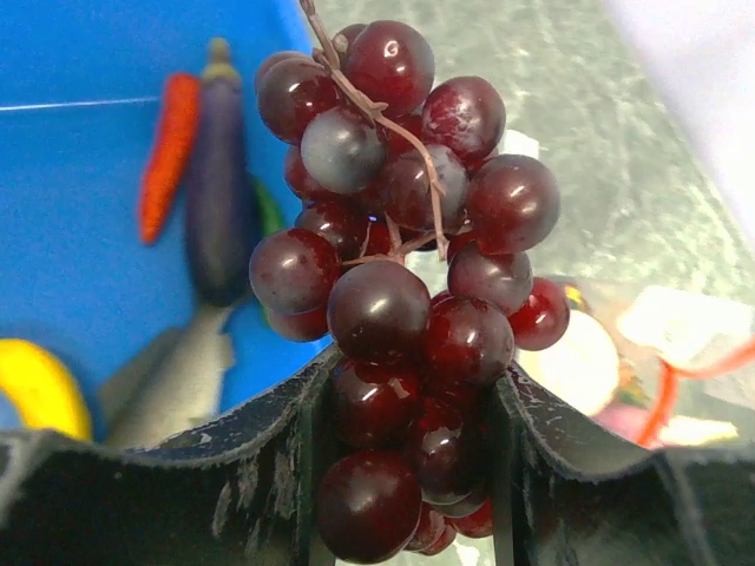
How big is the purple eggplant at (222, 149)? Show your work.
Actual size ~ 20.8 cm
Edge pixels: (222, 40), (222, 305)
Size in pixels = 305 - 40 = 265 px
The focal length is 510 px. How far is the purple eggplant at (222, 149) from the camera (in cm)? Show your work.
Distance = focal length * actual size / size in pixels = 510 * 20.8 / 265 = 40.0 cm
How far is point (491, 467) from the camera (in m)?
0.109
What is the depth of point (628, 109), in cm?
71.0
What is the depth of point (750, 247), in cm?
73.9
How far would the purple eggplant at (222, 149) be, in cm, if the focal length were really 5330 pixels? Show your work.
Distance = focal length * actual size / size in pixels = 5330 * 20.8 / 265 = 418.4 cm
